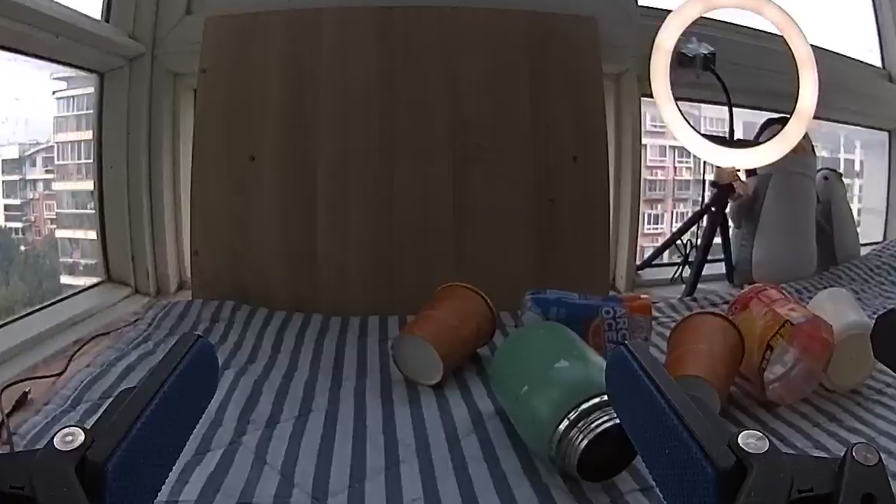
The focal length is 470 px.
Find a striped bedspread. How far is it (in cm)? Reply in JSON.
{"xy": [344, 496], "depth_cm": 23.1}
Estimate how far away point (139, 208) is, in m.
0.610
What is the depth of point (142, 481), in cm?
6.5
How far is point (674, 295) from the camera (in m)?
0.623
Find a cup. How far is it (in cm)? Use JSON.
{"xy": [454, 324], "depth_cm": 39.4}
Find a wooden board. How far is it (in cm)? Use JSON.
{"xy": [378, 155], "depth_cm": 58.5}
